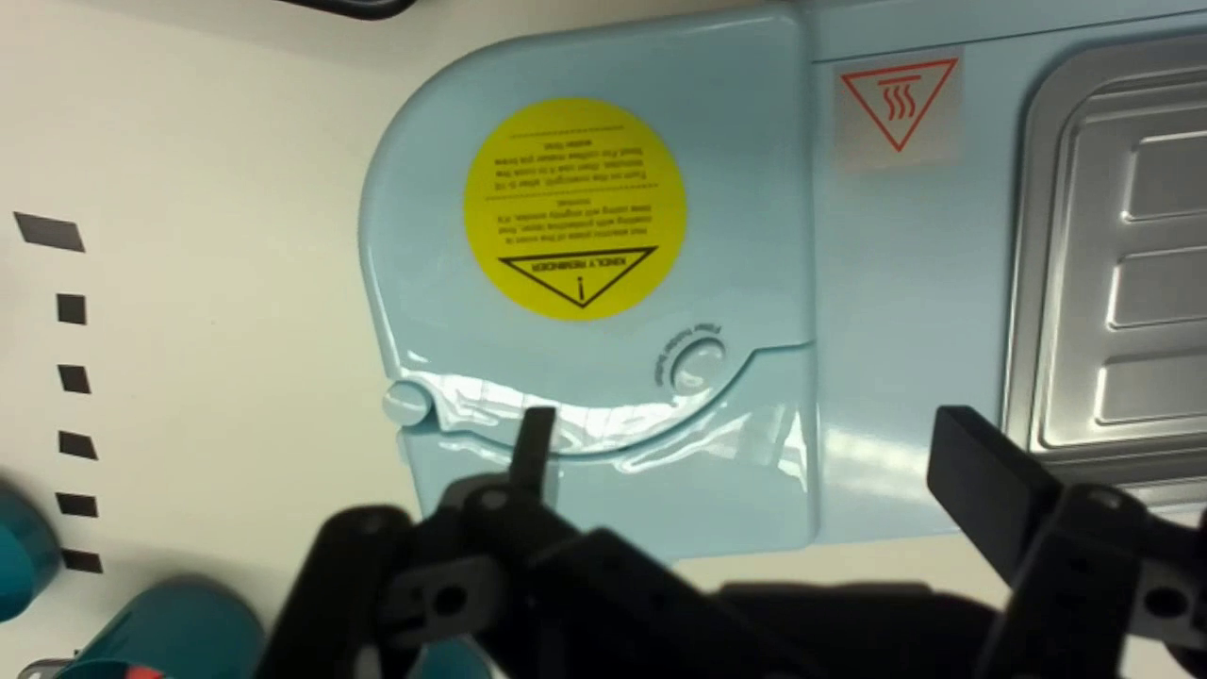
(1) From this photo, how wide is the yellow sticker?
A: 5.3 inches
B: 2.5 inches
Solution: B
